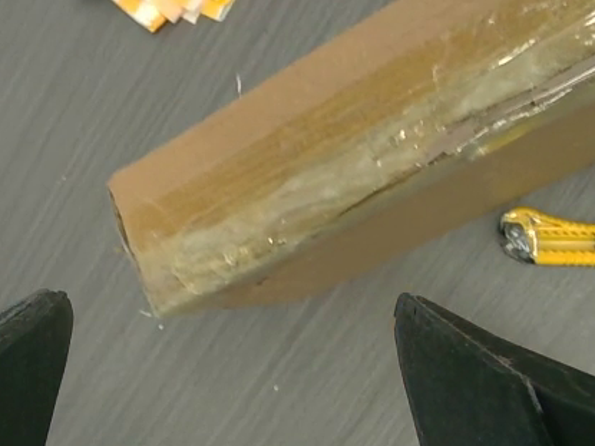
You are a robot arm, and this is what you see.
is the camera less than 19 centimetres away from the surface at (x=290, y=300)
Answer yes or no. no
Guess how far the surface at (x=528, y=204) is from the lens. 34.9 centimetres
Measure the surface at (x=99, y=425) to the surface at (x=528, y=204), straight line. 34.6 centimetres
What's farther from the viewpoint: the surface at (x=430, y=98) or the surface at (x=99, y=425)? the surface at (x=99, y=425)
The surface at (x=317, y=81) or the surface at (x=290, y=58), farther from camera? the surface at (x=290, y=58)
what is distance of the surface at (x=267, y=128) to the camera 20.9 centimetres
